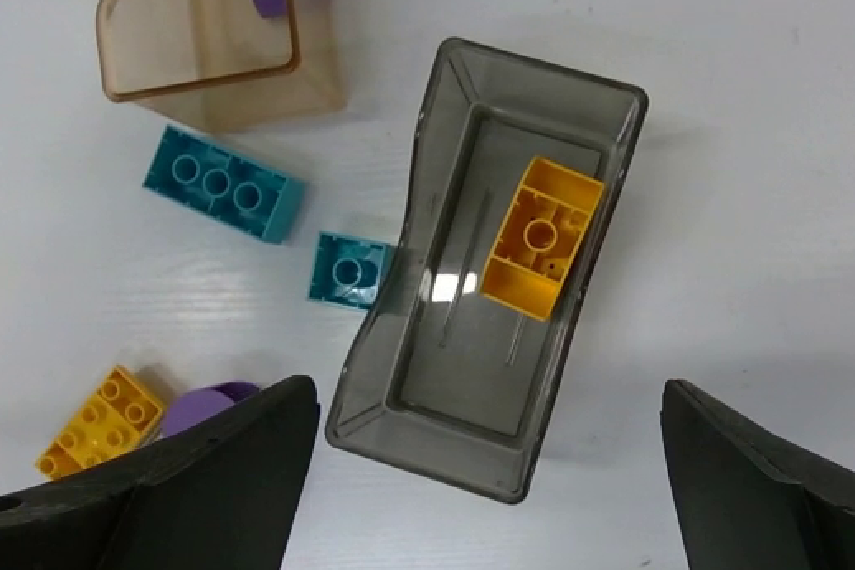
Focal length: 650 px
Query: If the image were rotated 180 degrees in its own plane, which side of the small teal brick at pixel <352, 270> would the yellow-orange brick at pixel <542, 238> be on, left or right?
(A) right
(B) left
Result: B
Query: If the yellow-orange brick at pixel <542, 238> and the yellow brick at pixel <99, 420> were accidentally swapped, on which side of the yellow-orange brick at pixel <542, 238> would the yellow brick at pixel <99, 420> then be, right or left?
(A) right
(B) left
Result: A
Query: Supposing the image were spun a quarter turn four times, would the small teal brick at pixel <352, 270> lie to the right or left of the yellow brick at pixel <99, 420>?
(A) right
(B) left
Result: A
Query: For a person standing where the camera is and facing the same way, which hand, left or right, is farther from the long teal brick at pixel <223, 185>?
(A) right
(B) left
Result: A
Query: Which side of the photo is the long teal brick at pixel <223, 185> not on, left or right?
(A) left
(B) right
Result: B
